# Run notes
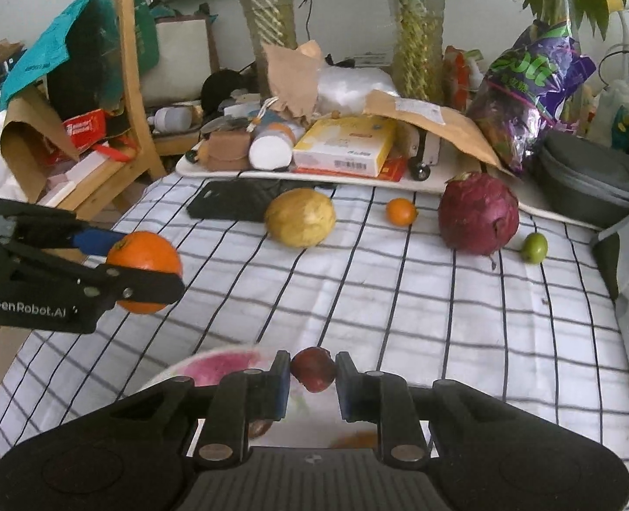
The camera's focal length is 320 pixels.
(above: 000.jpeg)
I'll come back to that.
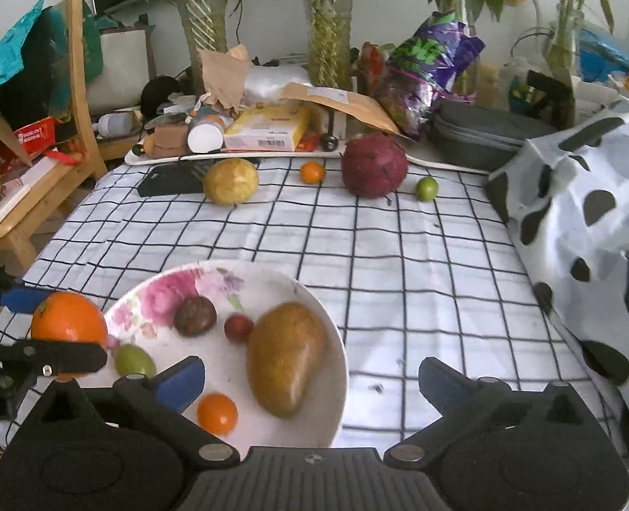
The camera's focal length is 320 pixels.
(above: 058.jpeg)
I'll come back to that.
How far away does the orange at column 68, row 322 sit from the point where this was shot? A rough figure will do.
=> About 5 inches.
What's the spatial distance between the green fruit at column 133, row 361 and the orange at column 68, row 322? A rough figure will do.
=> About 3 inches.
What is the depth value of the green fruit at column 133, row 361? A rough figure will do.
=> About 8 inches.
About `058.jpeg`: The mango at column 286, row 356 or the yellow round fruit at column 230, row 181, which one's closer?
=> The mango.
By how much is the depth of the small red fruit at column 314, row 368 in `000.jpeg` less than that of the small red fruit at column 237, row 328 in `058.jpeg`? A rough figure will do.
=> 4 inches.
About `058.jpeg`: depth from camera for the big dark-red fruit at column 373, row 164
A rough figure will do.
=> About 13 inches.
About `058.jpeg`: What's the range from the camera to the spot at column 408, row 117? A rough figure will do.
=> About 17 inches.
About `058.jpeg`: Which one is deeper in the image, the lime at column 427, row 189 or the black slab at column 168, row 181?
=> The black slab.
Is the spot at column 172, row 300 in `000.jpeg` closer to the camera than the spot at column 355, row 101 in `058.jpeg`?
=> Yes.
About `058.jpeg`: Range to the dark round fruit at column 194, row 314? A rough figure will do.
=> About 9 inches.
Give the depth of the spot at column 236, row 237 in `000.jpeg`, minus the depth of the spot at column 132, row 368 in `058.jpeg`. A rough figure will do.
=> 6 inches.
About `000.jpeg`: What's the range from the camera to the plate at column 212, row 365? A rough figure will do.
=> About 8 inches.
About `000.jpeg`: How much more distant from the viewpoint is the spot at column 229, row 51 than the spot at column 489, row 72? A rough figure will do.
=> About 23 inches.
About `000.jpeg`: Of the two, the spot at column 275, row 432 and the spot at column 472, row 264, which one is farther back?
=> The spot at column 472, row 264.
